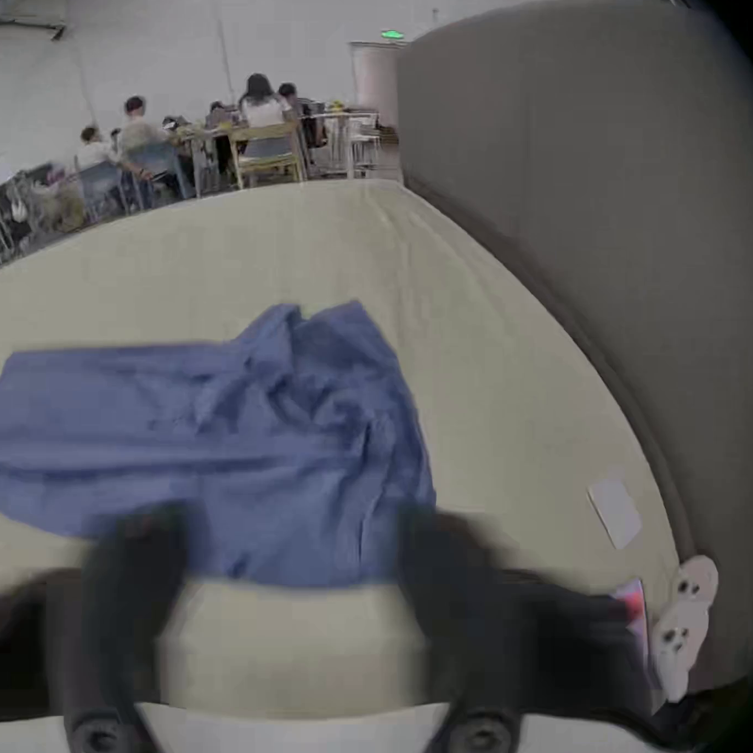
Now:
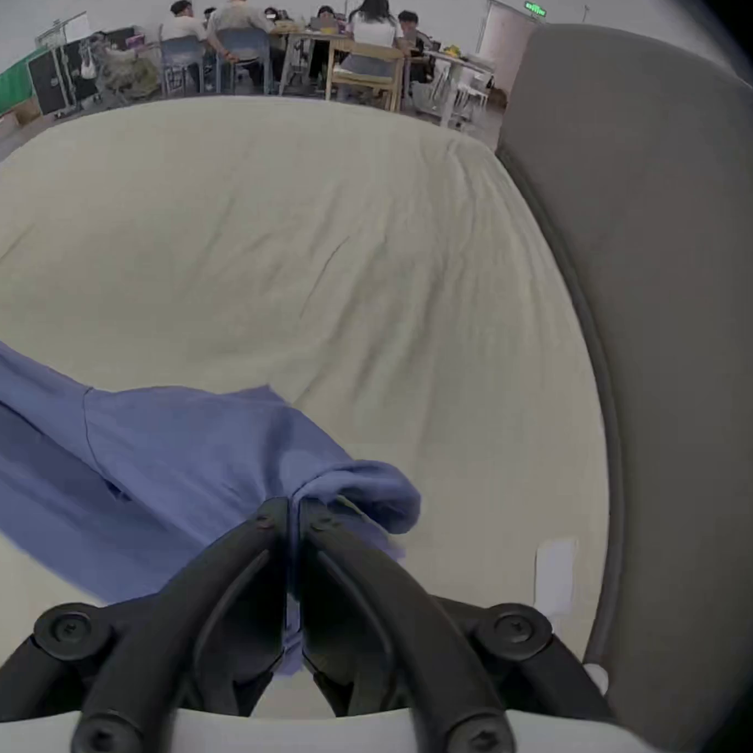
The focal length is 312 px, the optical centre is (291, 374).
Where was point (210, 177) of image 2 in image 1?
[164, 282]
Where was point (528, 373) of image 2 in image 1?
[508, 355]
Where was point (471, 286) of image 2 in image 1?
[429, 304]
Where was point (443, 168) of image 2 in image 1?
[366, 215]
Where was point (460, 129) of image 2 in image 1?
[366, 176]
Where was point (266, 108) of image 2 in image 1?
[192, 210]
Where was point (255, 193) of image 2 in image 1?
[211, 286]
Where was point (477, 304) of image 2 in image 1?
[440, 317]
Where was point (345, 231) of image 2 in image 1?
[303, 296]
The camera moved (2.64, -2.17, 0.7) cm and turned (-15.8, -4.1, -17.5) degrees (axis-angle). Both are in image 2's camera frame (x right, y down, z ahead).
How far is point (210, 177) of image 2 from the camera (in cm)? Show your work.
Match in image 1: (164, 282)
Lens distortion: too large to triangulate
Estimated depth ≈ 46.7 cm
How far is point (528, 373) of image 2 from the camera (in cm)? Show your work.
Match in image 1: (508, 355)
Lens distortion: too large to triangulate
Estimated depth ≈ 29.8 cm
